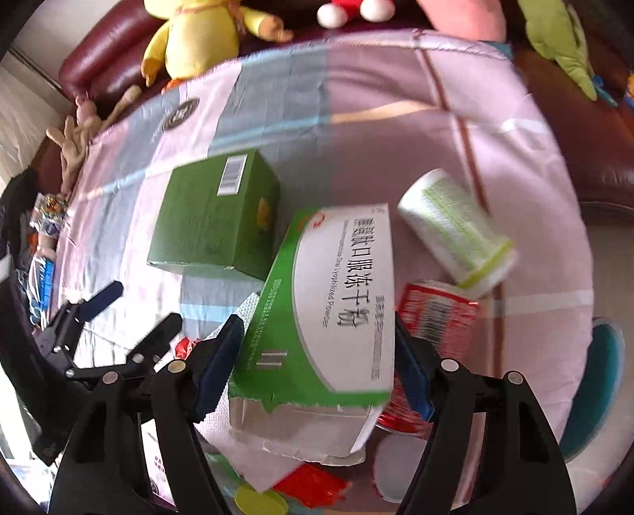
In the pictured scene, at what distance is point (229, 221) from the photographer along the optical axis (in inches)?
6.31

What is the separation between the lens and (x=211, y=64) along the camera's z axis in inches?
15.43

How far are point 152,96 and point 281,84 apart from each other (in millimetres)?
511

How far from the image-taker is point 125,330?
0.238 m

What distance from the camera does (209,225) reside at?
164 millimetres

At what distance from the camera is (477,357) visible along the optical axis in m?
0.154

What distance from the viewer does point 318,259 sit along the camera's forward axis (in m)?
0.139

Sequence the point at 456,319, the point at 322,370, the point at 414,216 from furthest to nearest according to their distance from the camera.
the point at 414,216 > the point at 456,319 > the point at 322,370

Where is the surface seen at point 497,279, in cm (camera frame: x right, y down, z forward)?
(11.4, 1.4, 12.4)

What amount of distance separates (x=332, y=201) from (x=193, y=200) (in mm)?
120

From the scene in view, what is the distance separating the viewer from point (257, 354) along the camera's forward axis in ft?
0.337

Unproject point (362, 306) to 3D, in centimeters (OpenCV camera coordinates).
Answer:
(2.0, 2.2, 10.8)

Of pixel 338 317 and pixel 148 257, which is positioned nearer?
pixel 338 317

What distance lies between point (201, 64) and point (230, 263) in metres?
0.538

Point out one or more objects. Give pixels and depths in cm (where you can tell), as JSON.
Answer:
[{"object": "white-and-green medicine box", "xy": [342, 301], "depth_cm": 11.3}, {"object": "counter", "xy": [518, 165]}, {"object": "red can", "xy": [438, 313], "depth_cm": 12.7}]

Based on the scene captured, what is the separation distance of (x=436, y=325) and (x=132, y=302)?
32.7 cm

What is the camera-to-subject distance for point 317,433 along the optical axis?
8.7 centimetres

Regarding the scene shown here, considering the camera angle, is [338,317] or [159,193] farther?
[159,193]
